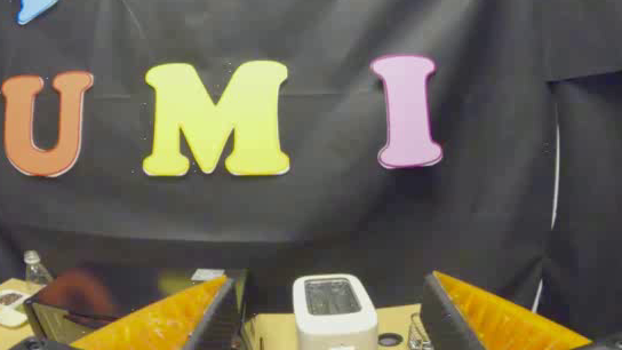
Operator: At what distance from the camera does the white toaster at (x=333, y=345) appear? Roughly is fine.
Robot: 0.52 metres
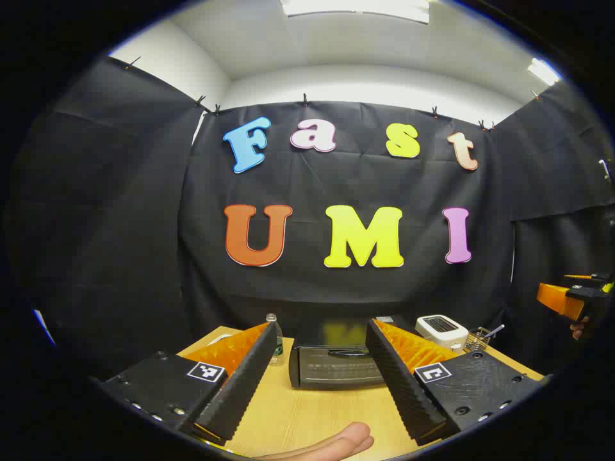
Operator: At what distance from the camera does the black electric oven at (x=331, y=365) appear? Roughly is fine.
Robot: 0.36 metres
